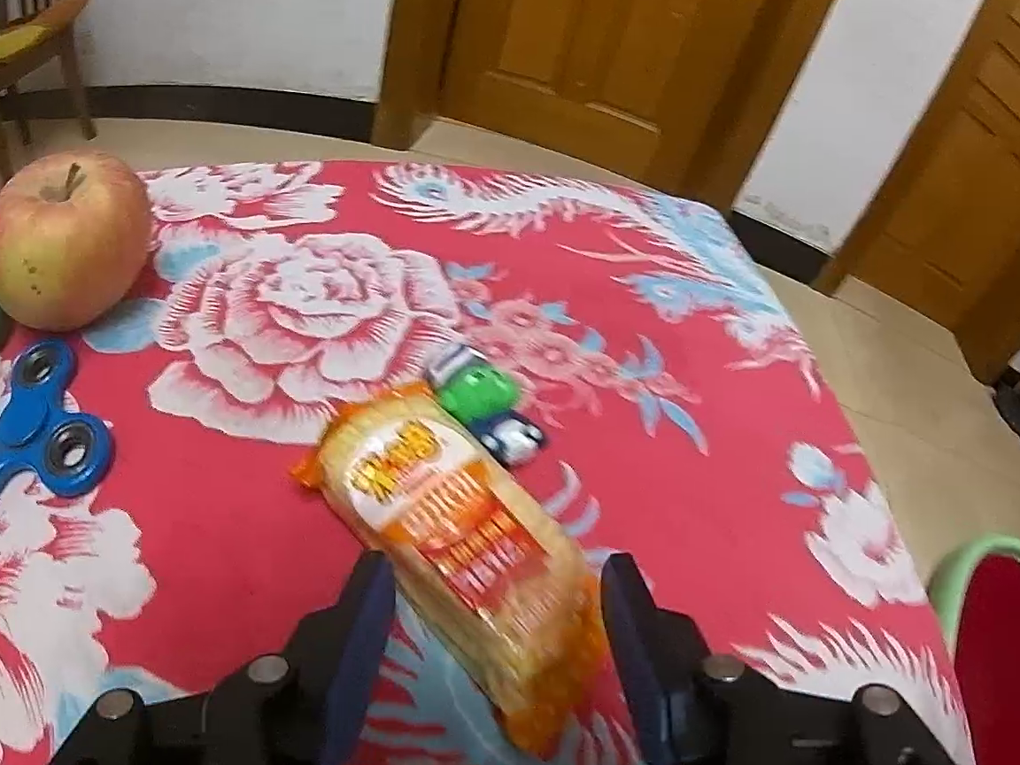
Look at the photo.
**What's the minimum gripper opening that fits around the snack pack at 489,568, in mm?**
The width of the snack pack at 489,568 is 42 millimeters.

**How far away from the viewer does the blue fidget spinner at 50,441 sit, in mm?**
The distance from the camera to the blue fidget spinner at 50,441 is 131 millimeters.

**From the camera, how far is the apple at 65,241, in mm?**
In this image, the depth of the apple at 65,241 is roughly 125 millimeters.

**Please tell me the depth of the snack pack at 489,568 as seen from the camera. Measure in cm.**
The z-distance from the camera to the snack pack at 489,568 is 12.8 centimeters.

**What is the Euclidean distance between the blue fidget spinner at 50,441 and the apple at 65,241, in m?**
Taking depth into account, the blue fidget spinner at 50,441 and the apple at 65,241 are 0.065 meters apart.

